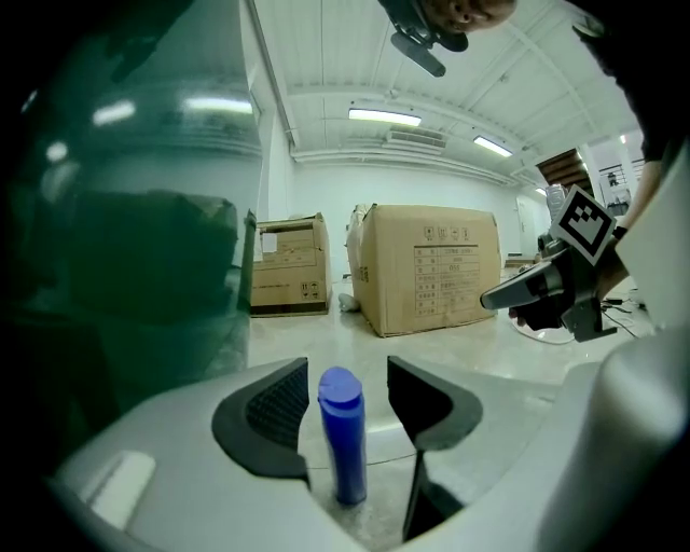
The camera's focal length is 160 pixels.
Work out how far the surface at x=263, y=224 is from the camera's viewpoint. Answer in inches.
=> around 31.3 in
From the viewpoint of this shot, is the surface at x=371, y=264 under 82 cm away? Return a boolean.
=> true
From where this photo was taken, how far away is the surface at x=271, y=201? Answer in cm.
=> around 168.1 cm
